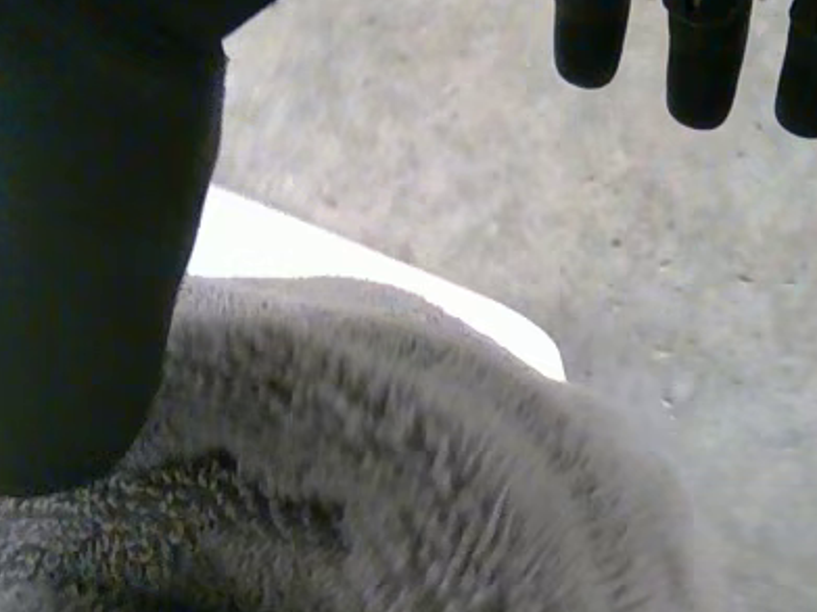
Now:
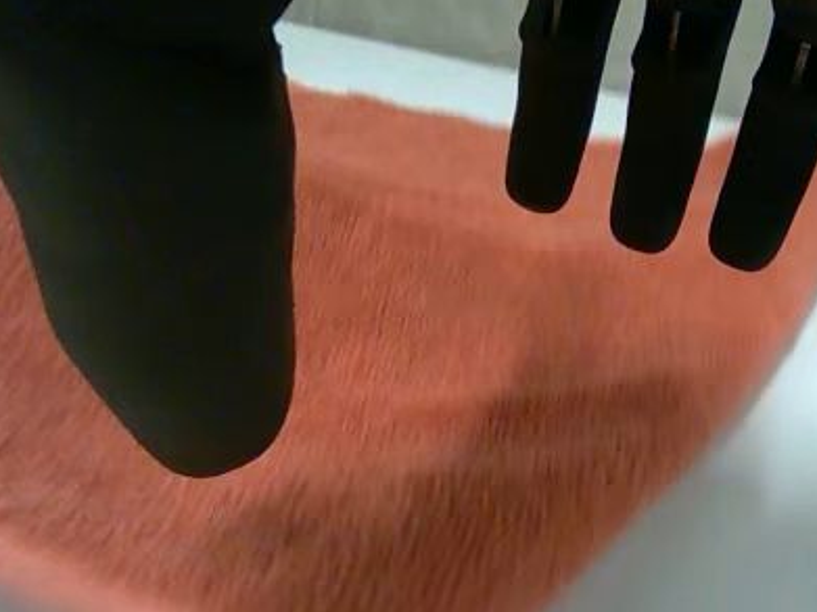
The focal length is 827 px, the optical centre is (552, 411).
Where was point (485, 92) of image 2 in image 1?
out of view
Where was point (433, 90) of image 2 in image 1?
out of view
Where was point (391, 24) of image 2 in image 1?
out of view
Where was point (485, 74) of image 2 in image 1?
out of view
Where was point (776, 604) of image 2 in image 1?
out of view
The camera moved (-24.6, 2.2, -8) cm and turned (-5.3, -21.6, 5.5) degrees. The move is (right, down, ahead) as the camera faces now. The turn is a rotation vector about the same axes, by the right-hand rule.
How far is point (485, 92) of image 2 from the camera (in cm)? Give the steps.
Same point in image 1: out of view, so can't triangulate
Estimated depth ≈ 55.1 cm
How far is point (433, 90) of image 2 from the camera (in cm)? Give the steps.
Same point in image 1: out of view, so can't triangulate
Estimated depth ≈ 53.0 cm
